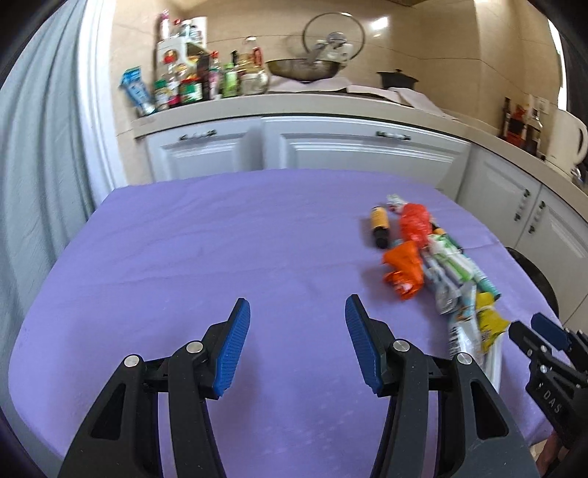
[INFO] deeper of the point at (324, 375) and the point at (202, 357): the point at (324, 375)
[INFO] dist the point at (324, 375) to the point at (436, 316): 125 millimeters
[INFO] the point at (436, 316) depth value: 183 millimeters
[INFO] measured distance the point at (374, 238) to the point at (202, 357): 240 millimeters
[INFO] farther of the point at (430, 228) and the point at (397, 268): the point at (430, 228)
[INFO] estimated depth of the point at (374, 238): 266 millimeters
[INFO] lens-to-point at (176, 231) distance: 289 millimeters
